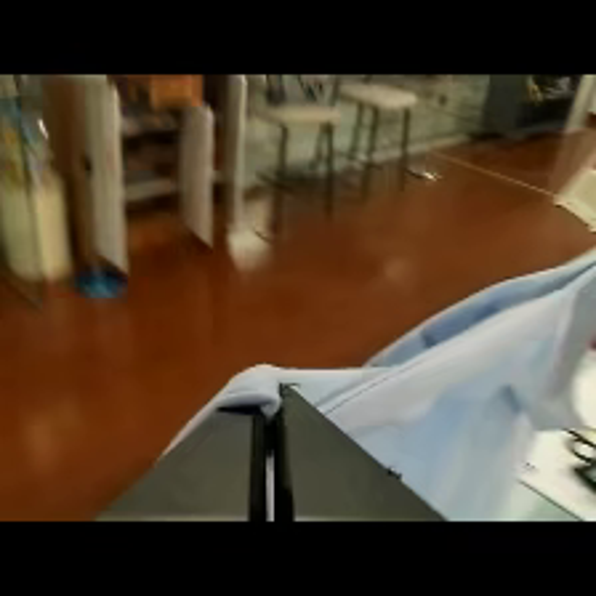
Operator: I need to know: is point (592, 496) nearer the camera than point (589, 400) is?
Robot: Yes
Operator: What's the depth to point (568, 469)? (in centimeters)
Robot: Around 110cm
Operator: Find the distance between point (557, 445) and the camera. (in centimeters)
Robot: Around 115cm
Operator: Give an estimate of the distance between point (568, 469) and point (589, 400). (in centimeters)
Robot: Around 22cm
